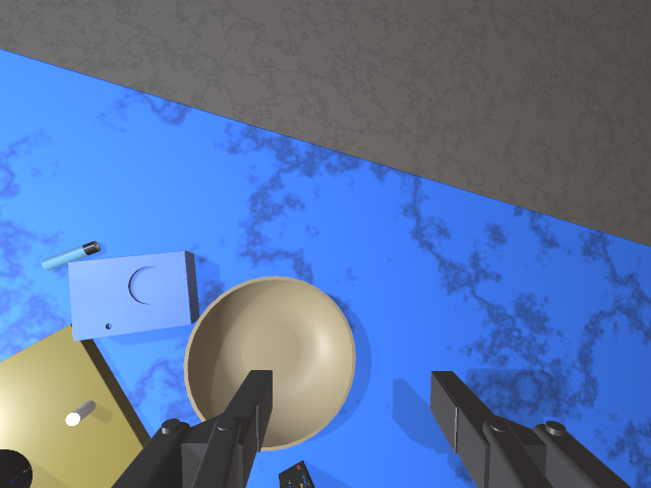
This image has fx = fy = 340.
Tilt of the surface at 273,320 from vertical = 88 deg
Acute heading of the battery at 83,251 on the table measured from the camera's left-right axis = 24 deg
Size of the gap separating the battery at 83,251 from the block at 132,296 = 0.7cm
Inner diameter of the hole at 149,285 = 3.1cm
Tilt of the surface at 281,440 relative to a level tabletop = 75 deg
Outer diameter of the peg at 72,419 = 1.0cm
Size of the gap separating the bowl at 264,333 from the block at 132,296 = 0.4cm
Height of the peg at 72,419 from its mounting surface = 2.6cm
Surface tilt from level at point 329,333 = 47 deg
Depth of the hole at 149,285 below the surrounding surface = 0.5cm
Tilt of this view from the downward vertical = 12 deg
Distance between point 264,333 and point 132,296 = 12.1cm
